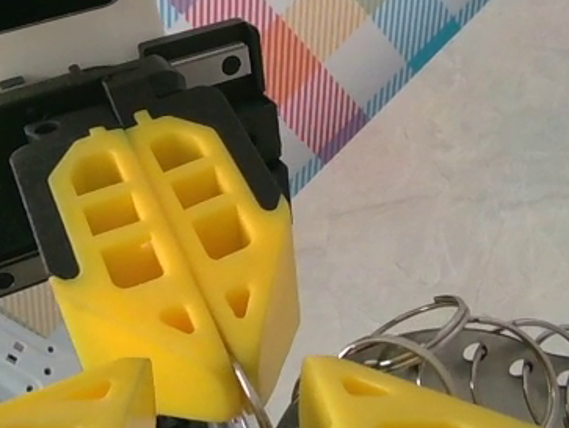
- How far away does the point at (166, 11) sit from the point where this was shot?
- 28.0 in or so.
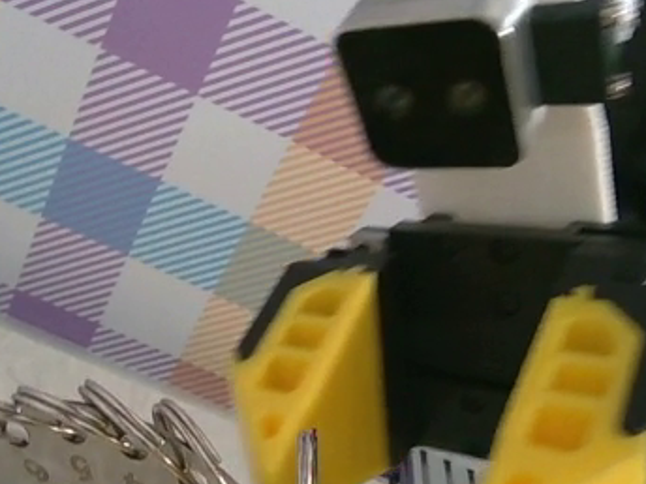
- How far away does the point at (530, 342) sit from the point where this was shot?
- 7.5 in or so.
